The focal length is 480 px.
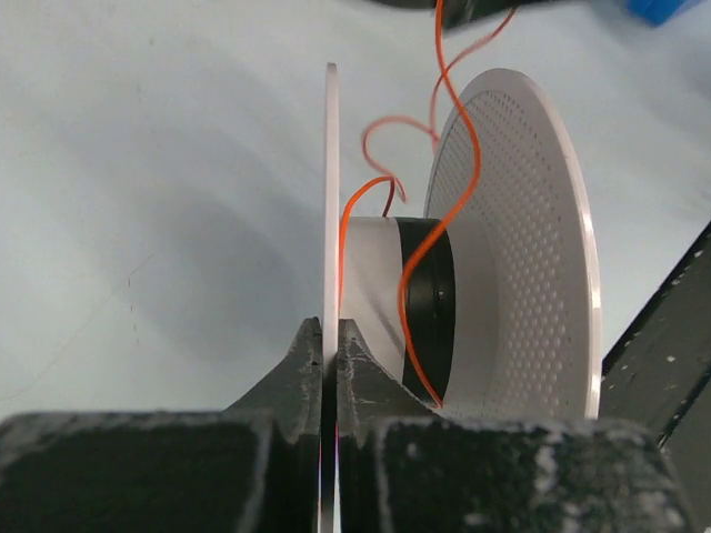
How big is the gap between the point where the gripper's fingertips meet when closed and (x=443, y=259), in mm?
53

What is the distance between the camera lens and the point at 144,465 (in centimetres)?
3.1

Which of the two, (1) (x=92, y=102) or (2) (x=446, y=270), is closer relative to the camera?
(2) (x=446, y=270)

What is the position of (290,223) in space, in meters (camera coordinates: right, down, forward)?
(-0.052, -0.034, 0.379)

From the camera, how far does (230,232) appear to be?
14.73 inches

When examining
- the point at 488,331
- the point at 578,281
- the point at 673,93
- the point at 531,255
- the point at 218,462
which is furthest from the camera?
the point at 673,93

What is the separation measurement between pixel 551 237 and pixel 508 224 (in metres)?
0.027

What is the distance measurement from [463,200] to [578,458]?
16.7cm

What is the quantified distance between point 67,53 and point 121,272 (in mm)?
206

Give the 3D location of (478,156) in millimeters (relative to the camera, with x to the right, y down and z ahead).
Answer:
(46, -42, 182)

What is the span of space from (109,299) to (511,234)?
1.022 ft

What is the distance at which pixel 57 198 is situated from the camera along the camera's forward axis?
14.65 inches

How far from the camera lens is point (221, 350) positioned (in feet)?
1.159

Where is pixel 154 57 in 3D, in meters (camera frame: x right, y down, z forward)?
(-0.174, -0.181, 0.405)

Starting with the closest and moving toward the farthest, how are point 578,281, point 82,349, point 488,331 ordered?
point 578,281
point 488,331
point 82,349

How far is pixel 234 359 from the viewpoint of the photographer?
0.352 m

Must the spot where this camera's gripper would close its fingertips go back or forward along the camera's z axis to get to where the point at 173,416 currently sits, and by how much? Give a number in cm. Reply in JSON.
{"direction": "back", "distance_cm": 11.5}

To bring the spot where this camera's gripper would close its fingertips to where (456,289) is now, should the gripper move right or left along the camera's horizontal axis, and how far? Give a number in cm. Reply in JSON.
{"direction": "right", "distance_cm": 4.3}

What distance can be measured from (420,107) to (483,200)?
0.833ft

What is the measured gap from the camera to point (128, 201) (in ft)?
1.230

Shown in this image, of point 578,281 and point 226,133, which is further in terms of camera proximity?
point 226,133

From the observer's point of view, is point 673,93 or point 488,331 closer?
point 488,331

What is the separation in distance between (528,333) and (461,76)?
0.331 m

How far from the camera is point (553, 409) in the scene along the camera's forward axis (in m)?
0.132

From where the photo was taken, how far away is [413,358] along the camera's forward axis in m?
0.170

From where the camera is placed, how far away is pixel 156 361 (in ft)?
1.143

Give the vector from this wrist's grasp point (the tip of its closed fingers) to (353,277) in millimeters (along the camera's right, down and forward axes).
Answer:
(6, -15, 22)
